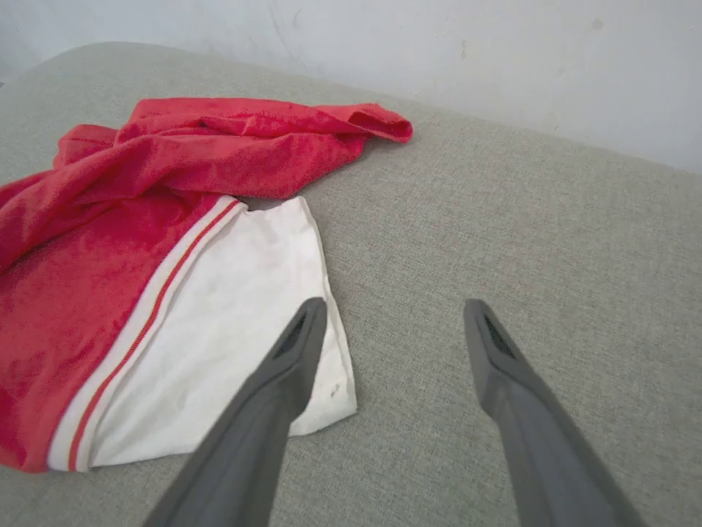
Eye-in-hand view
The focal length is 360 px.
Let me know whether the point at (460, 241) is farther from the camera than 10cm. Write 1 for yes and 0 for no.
1
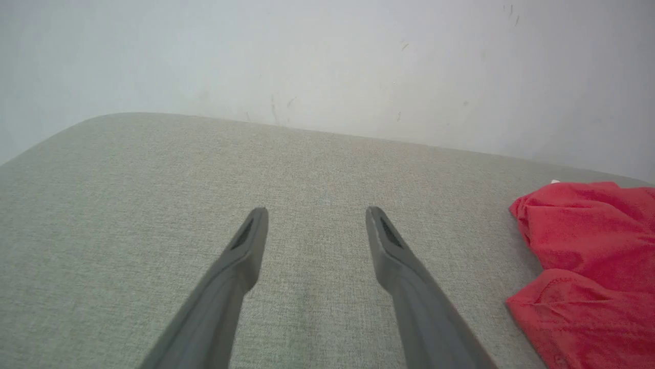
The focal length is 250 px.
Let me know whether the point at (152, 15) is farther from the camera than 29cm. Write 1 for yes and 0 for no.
1
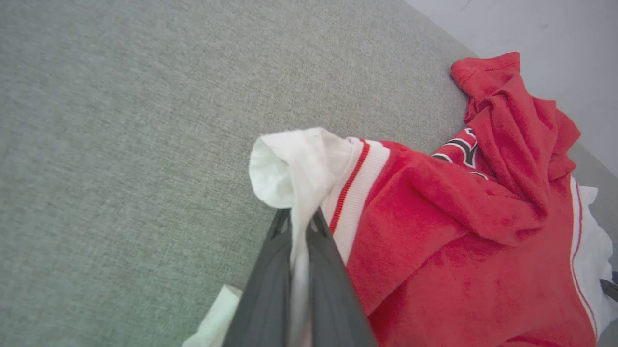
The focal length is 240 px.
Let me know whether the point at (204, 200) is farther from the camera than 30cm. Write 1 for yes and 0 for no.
0
